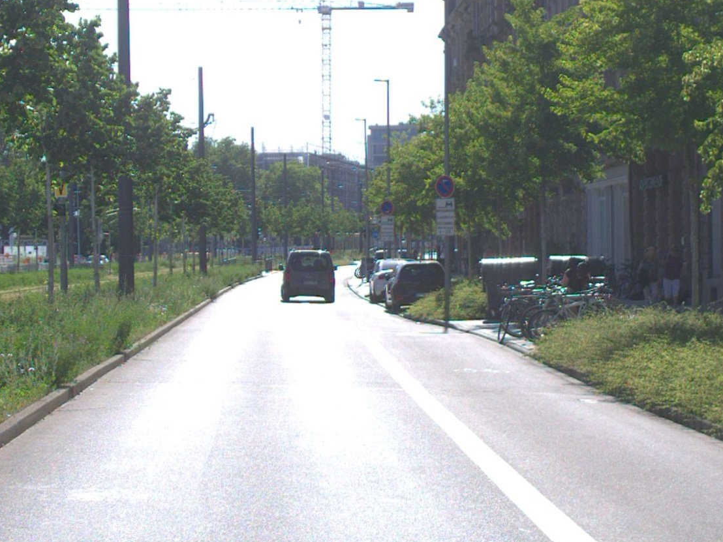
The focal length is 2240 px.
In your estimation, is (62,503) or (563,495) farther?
(563,495)

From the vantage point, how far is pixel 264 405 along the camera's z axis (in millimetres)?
23399

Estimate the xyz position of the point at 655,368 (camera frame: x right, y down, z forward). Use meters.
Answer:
(3.43, 1.13, 26.26)

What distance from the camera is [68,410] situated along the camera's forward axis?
2152 centimetres

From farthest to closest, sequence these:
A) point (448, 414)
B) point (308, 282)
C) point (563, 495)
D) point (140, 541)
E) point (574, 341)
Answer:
point (308, 282)
point (574, 341)
point (448, 414)
point (563, 495)
point (140, 541)

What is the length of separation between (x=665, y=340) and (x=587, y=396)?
2335 mm

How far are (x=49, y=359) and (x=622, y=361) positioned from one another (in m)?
7.92

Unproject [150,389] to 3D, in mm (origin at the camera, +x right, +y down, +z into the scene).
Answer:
(-2419, 1344, 25591)

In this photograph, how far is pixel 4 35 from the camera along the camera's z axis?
2370 cm

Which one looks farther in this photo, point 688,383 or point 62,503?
point 688,383

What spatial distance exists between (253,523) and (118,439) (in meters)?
5.97

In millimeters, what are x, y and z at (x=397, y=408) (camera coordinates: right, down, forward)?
(370, 1426, 23378)

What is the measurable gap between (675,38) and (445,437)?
597 inches

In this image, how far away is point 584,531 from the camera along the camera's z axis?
13.1 metres

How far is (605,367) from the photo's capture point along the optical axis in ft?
97.8

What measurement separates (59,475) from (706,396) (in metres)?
8.24

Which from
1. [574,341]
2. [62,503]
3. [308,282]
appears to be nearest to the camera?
[62,503]

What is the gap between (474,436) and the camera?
20.1 meters

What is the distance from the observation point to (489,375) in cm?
3039

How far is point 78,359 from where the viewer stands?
2417cm

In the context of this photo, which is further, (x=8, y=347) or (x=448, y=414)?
(x=8, y=347)

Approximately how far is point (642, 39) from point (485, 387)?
32.5 feet

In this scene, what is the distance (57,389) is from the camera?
2237cm
